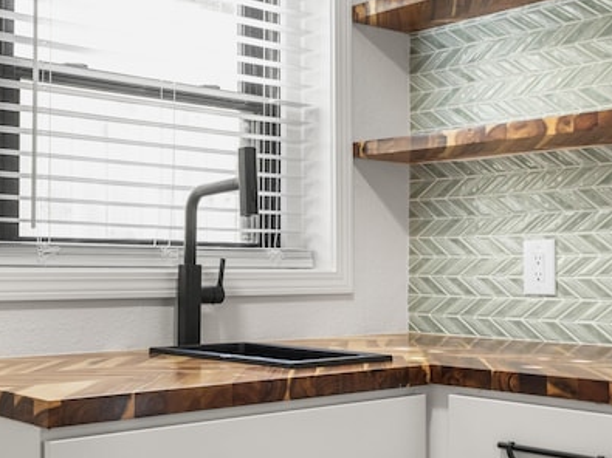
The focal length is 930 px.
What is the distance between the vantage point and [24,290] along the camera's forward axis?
1.93 metres

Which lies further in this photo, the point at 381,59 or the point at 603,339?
the point at 381,59

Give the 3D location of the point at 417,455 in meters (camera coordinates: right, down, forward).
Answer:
(0.22, 0.46, 1.87)

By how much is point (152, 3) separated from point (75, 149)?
1.35 ft

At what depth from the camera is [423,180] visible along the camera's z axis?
2672 mm

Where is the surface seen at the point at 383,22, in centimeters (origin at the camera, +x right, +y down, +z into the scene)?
(21, -57, 257)

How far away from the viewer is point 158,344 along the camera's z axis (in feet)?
7.11

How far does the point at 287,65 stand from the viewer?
2.52 meters

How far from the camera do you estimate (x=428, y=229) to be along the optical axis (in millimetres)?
2658

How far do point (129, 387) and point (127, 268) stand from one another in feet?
2.28

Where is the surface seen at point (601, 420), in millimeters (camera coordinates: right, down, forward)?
(508, 329, 1593)

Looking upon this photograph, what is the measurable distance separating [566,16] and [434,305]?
2.81 feet

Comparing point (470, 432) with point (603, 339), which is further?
point (603, 339)

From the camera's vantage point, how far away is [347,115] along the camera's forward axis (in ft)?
8.37

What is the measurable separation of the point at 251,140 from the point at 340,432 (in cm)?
98

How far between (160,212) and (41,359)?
0.50 meters

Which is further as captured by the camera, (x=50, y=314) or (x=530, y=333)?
(x=530, y=333)

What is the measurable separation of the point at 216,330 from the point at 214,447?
76 centimetres

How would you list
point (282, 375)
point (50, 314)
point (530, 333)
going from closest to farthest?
1. point (282, 375)
2. point (50, 314)
3. point (530, 333)

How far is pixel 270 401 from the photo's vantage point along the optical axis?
160 centimetres

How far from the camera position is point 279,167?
2546mm

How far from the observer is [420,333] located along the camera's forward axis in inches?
104

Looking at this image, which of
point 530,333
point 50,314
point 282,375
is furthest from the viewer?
point 530,333
